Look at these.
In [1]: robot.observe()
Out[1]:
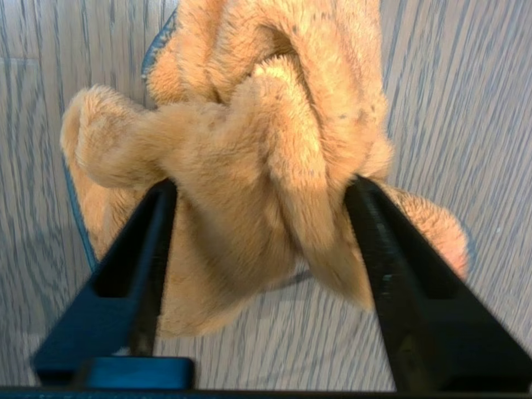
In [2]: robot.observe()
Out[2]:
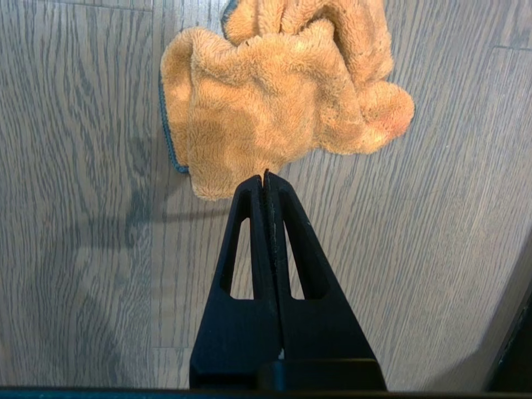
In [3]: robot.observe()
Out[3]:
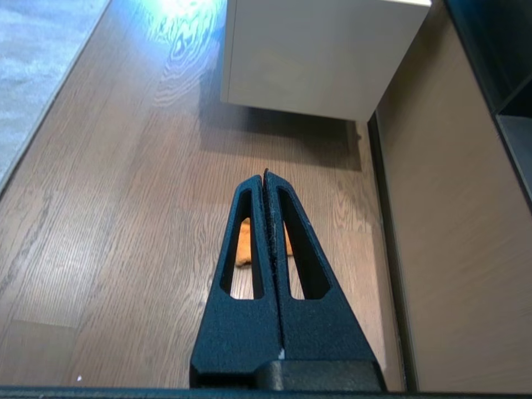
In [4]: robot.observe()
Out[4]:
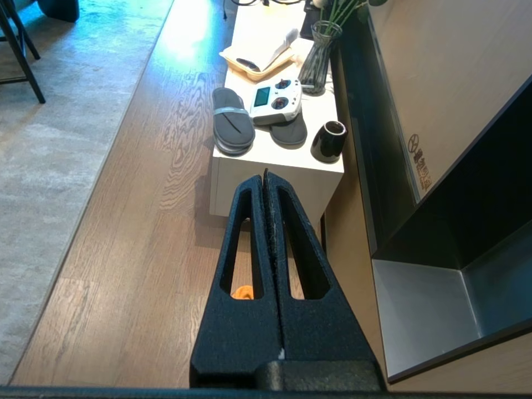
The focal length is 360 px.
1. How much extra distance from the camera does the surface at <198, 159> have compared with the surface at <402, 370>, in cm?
76.9 cm
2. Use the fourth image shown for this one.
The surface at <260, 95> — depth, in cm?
112.7 cm
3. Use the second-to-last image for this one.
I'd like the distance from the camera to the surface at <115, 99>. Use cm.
98.4 cm
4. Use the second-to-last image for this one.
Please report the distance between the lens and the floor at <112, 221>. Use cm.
77.9 cm
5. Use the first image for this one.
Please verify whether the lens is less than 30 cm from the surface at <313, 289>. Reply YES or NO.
YES
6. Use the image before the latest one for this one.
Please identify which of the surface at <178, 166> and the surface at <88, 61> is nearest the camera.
the surface at <178, 166>
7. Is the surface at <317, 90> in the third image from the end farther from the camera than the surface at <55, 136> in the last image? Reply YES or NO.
NO
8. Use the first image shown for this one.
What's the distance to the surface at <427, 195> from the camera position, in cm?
19.5 cm
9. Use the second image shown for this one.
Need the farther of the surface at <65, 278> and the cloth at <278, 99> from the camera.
the surface at <65, 278>
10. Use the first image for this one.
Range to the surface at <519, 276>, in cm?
22.6 cm
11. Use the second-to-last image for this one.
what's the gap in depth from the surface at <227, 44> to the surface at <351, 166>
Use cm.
25.3 cm
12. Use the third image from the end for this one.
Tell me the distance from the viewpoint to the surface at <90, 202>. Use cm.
27.8 cm
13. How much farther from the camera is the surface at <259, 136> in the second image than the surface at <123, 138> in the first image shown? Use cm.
14.1 cm
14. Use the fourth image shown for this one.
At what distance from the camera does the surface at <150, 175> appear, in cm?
142.5 cm
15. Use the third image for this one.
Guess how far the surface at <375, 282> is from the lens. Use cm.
79.4 cm
